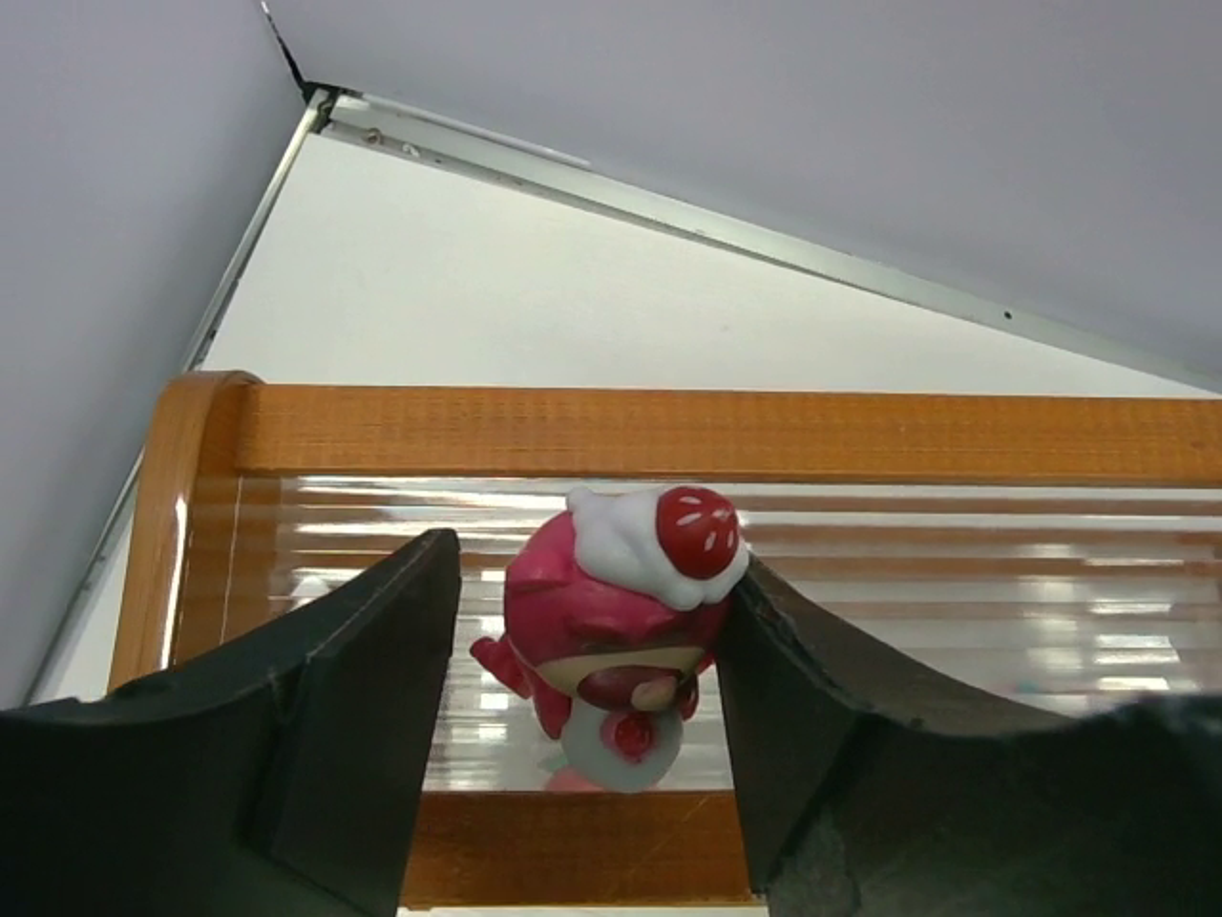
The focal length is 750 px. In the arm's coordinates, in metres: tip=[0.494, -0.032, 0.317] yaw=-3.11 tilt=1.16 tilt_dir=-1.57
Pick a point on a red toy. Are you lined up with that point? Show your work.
Red toy: at (611, 612)
Spot straight below the gripper: (581, 553)
Error right in the picture ≈ 0.005 m
Error up in the picture ≈ -0.014 m
Picture right, in the arm's axes = (cos(yaw), sin(yaw)) = (cos(-3.11), sin(-3.11)) = (-1.000, -0.032)
Picture up, in the arm's axes = (-sin(yaw), cos(yaw)) = (0.032, -1.000)
Move = error right × picture right + error up × picture up = 0.005 × (-1.000, -0.032) + (-0.014) × (0.032, -1.000) = (-0.005, 0.014) m
New position = tip + move = (0.494, -0.032) + (-0.005, 0.014) = (0.489, -0.018) m
Distance to move = √((-0.005)² + 0.014²) = 0.015 m
Lined up (within 0.02 m)? 0.015 < 0.02, so yes
